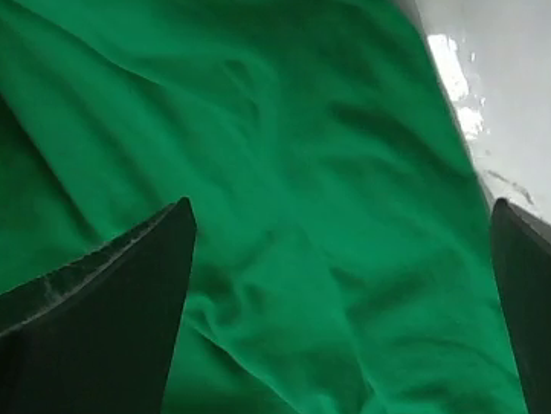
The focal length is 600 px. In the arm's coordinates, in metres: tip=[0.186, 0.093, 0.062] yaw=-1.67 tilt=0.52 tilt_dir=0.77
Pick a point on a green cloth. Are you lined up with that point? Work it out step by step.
Green cloth: pixel (87, 54)
Spot straight below the gripper: (400, 131)
Error right in the picture ≈ -0.116 m
Error up in the picture ≈ 0.010 m
Picture right, in the arm's axes = (cos(yaw), sin(yaw)) = (cos(-1.67), sin(-1.67)) = (-0.099, -0.995)
Picture up, in the arm's axes = (-sin(yaw), cos(yaw)) = (0.995, -0.099)
Move = error right * picture right + error up * picture up = -0.116 * (-0.099, -0.995) + 0.010 * (0.995, -0.099) = (0.021, 0.114) m
Target = tip + move = (0.186, 0.093) + (0.021, 0.114) = (0.207, 0.207) m
Distance to move = sqrt(0.021^2 + 0.114^2) = 0.116 m
Lined up (within 0.02 m)? 0.116 >= 0.02, so no
